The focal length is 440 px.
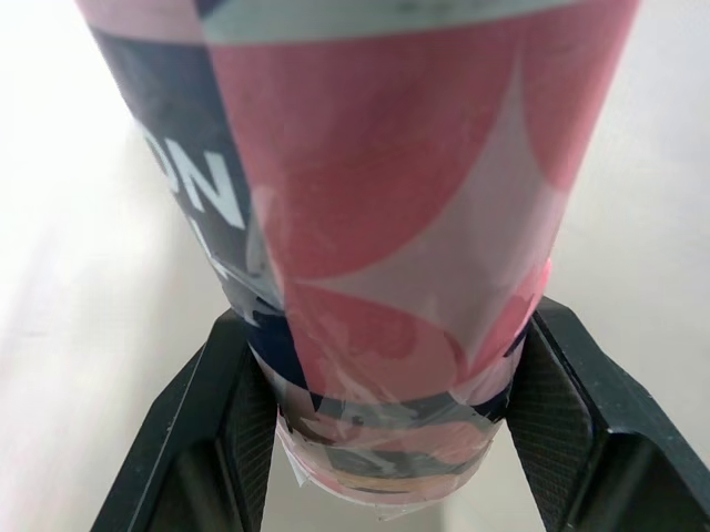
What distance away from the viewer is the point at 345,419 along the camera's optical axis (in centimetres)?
6.4

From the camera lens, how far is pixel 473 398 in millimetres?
65

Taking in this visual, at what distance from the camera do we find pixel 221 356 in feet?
0.22

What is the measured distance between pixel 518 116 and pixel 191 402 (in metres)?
0.06

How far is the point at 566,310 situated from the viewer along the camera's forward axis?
2.87 inches

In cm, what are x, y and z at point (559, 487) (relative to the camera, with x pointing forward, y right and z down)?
(6.5, 3.1, 3.3)

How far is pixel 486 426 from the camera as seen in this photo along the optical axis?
0.07 m

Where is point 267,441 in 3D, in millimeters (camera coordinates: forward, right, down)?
(74, -15, 30)

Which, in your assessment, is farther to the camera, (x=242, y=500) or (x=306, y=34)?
(x=242, y=500)

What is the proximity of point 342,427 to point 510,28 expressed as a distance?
0.06 metres

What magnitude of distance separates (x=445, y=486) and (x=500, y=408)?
0.02m

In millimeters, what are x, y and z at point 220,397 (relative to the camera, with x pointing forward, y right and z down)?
(62, -19, 19)

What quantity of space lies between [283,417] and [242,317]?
0.91 inches

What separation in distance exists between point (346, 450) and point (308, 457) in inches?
0.46

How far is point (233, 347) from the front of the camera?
0.07 m

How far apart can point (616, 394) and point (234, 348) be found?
0.06 metres

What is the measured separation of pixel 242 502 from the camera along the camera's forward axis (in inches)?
2.51

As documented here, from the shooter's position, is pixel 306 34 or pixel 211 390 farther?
pixel 211 390

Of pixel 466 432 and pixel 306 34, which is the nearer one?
pixel 306 34

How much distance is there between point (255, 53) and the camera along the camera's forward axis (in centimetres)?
4.2

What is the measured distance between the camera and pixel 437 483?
0.08m
